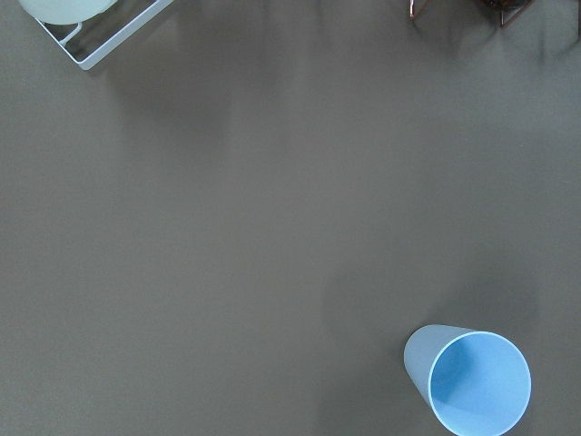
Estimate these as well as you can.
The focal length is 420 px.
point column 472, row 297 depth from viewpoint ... 390 mm.
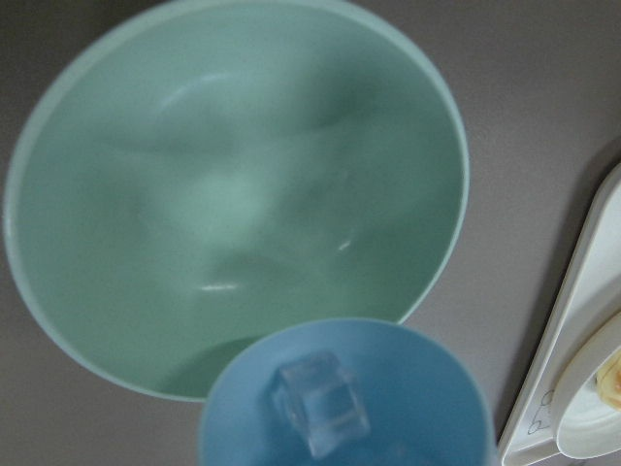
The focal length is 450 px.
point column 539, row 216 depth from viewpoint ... 254 mm.
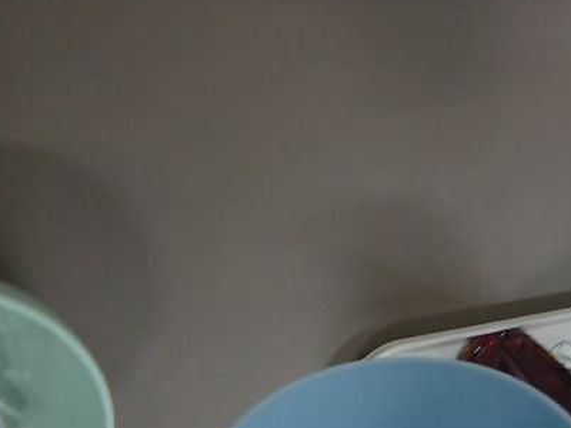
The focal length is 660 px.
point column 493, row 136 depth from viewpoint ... 342 mm.
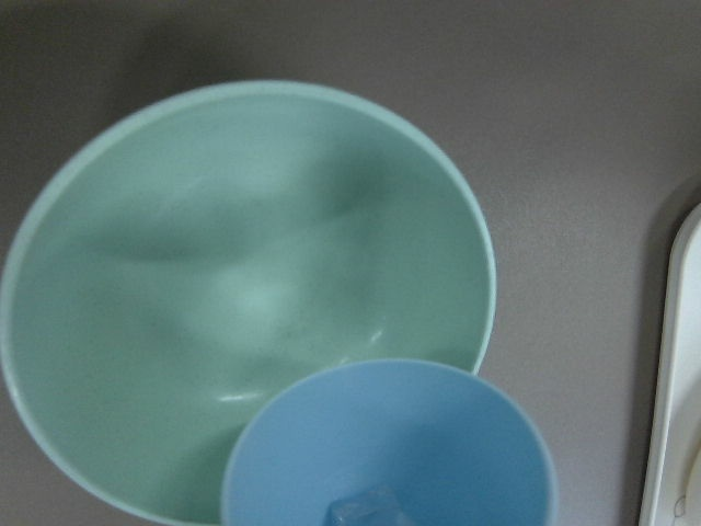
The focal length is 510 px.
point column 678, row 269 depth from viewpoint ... 258 mm.
